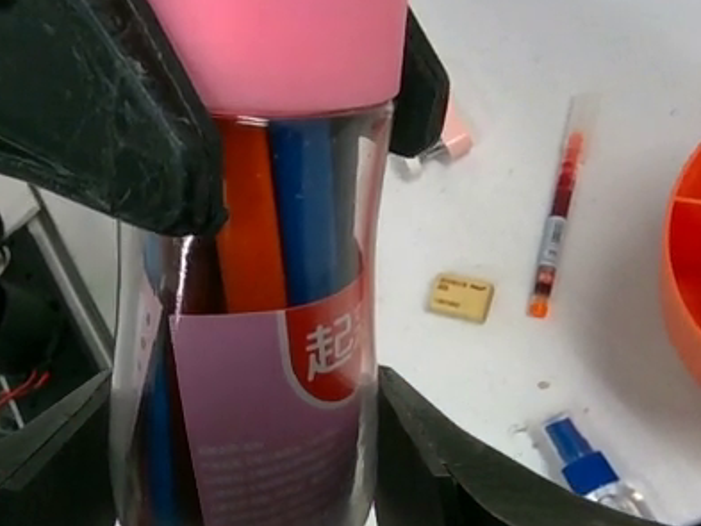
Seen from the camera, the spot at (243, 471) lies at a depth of 108 mm.
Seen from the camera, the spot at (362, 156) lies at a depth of 103 mm.
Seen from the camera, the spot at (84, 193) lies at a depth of 89 mm.
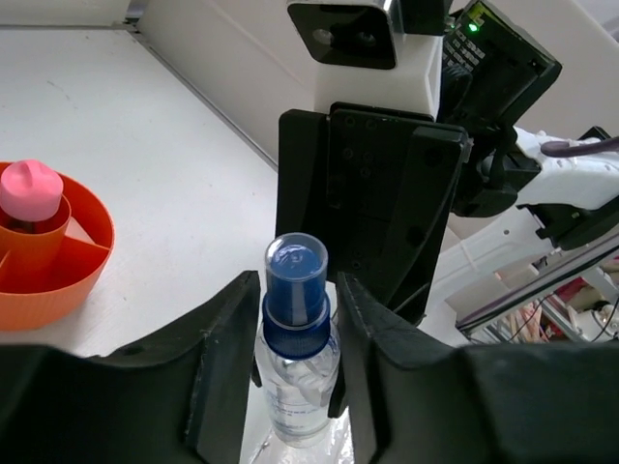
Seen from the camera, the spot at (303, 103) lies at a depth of 796 mm.
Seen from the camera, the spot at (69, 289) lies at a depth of 330 mm.
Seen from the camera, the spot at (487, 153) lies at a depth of 256 mm.
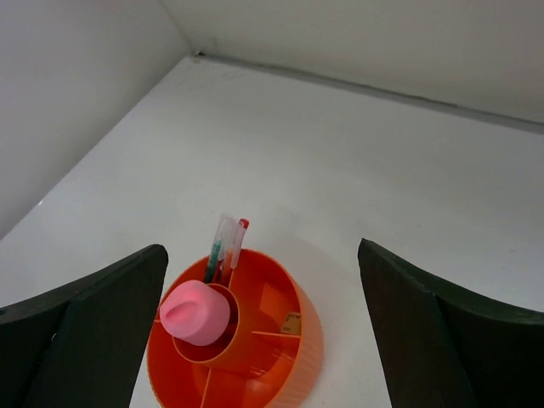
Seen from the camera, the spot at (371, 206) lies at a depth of 396 mm.
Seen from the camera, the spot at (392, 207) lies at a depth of 385 mm.
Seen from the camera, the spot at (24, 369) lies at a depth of 66 mm.
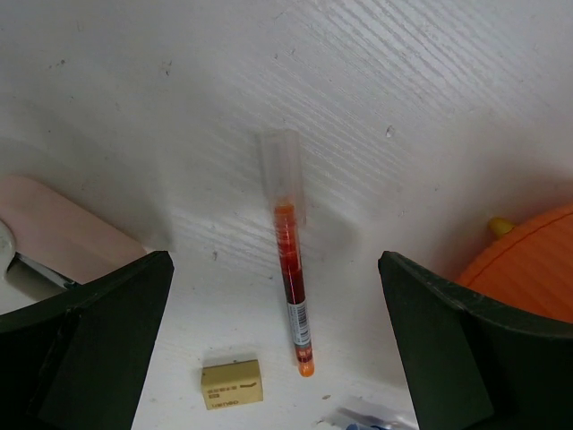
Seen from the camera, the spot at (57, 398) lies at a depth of 78 mm.
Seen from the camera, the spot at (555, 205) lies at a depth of 173 mm.
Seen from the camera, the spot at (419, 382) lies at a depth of 108 mm.
